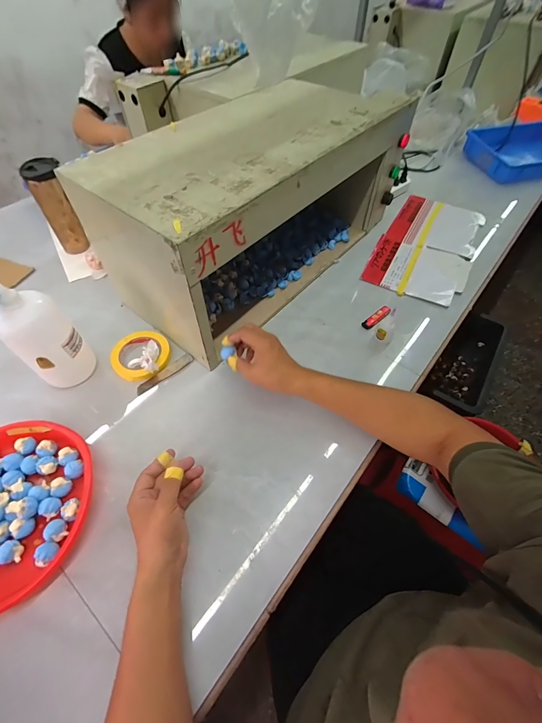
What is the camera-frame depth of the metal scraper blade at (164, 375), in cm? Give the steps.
Edge pixels: (136, 389), (191, 356)
True size across the view: about 12.2 cm
Size in pixels = sqrt((191 - 136)^2 + (389 - 356)^2) = 64 px
Focal length: about 320 px
Distance from the camera = focal length * true size / size in pixels = 320 * 12.2 / 64 = 61.0 cm
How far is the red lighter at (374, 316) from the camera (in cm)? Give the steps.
Edge pixels: (363, 328), (389, 307)
True size across the view: about 7.1 cm
Size in pixels = sqrt((389 - 363)^2 + (328 - 307)^2) = 33 px
Distance from the camera = focal length * true size / size in pixels = 320 * 7.1 / 33 = 68.8 cm
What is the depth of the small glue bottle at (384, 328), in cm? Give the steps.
Edge pixels: (391, 309), (382, 344)
True size across the view: about 7.1 cm
Size in pixels = sqrt((391 - 382)^2 + (344 - 309)^2) = 36 px
Distance from the camera = focal length * true size / size in pixels = 320 * 7.1 / 36 = 63.1 cm
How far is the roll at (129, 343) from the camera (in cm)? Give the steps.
Edge pixels: (110, 356), (170, 356)
True size across the view: about 11.8 cm
Size in pixels = 170 - 110 = 60 px
Distance from the camera = focal length * true size / size in pixels = 320 * 11.8 / 60 = 62.9 cm
